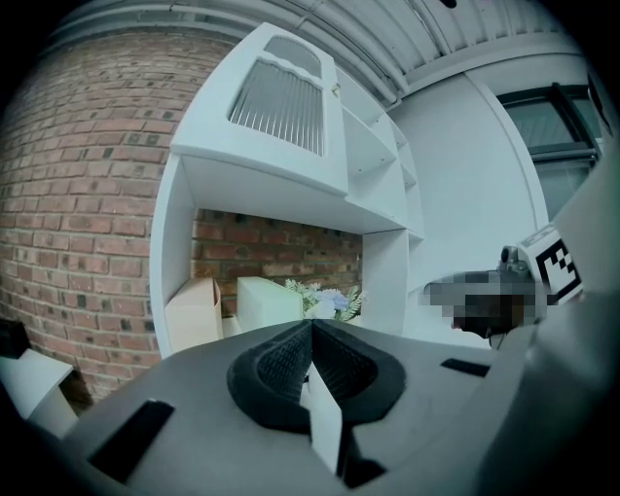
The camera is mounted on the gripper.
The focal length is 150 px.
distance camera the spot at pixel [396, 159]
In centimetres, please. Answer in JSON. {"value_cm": 54.0}
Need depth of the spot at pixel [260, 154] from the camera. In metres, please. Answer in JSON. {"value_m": 0.179}
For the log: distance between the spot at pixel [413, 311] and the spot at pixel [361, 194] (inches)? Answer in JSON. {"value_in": 27.7}
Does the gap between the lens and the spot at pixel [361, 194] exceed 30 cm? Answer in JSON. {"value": true}
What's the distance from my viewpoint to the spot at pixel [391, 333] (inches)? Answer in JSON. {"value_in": 21.0}
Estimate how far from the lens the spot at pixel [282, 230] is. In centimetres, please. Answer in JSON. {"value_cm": 54.3}
